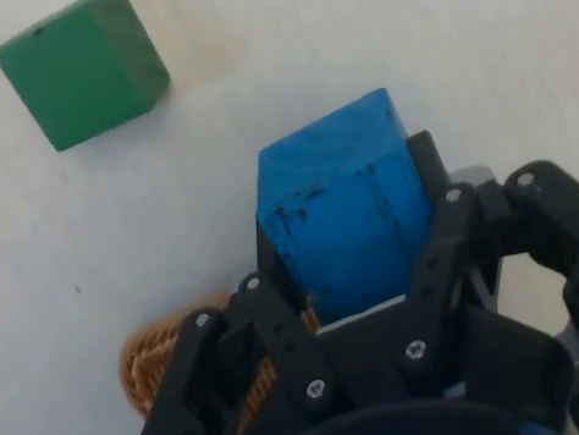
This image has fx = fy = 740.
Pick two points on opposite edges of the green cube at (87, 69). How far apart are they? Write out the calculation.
Physical size ≈ 6.6 cm
Opposite edges: (25, 104), (148, 36)
Size in the image = √((148 - 25)² + (104 - 36)²) = 141 px
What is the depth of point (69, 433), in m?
0.50
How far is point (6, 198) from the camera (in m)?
0.41
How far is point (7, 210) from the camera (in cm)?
41.1
